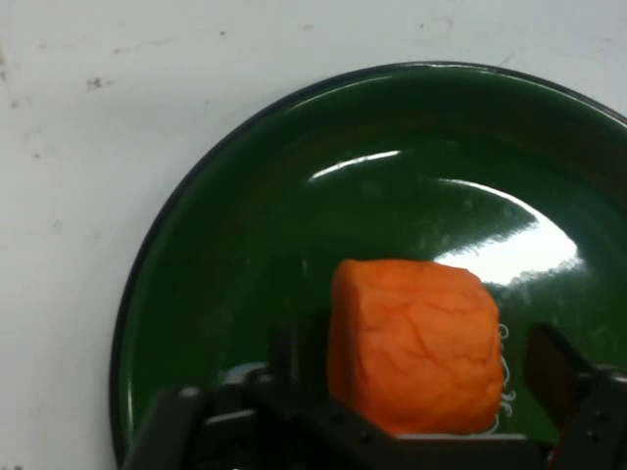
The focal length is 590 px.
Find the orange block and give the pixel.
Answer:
[411,343]

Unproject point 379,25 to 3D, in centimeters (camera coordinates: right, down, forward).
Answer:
(2.9, -9.1, 26.0)

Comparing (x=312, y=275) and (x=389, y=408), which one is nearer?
(x=389, y=408)

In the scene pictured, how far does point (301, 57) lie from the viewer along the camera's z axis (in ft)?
0.84

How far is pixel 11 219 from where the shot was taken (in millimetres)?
231

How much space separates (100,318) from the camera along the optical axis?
0.716 ft

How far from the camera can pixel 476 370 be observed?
0.565ft

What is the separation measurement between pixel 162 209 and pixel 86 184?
0.128 ft

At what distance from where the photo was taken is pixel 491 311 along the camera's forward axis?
7.14 inches

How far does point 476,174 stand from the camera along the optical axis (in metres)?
0.24

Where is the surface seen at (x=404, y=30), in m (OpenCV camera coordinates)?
(0.039, -0.089, 0.259)

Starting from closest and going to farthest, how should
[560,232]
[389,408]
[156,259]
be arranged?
[389,408], [156,259], [560,232]

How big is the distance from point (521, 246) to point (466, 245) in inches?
0.83

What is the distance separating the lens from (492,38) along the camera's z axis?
0.26m

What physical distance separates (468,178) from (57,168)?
0.17 m

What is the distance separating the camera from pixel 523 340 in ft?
0.71

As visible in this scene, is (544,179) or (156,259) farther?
(544,179)

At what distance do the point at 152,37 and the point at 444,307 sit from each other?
0.17 metres
